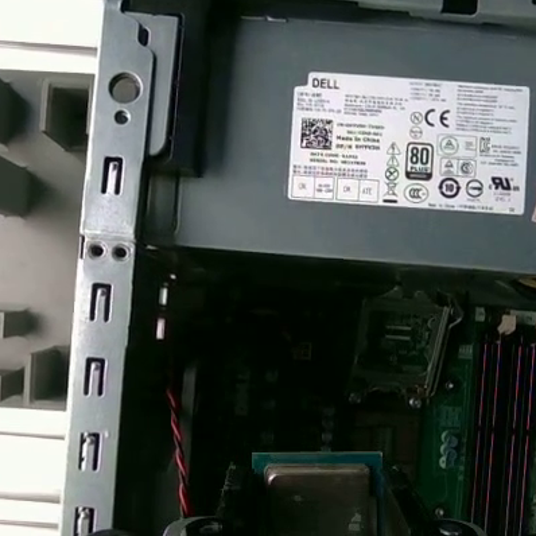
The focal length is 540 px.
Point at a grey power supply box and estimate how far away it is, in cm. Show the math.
Position in the image: (393, 142)
Opposite edges: (354, 260), (374, 20)
Size in pixels = √((374 - 354)² + (260 - 20)²) = 241 px
Actual size ≈ 7.9 cm
Depth = focal length × actual size / size in pixels = 540 × 7.9 / 241 = 17.7 cm
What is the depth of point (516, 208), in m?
0.173
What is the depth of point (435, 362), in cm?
29.7
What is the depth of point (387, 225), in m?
0.173
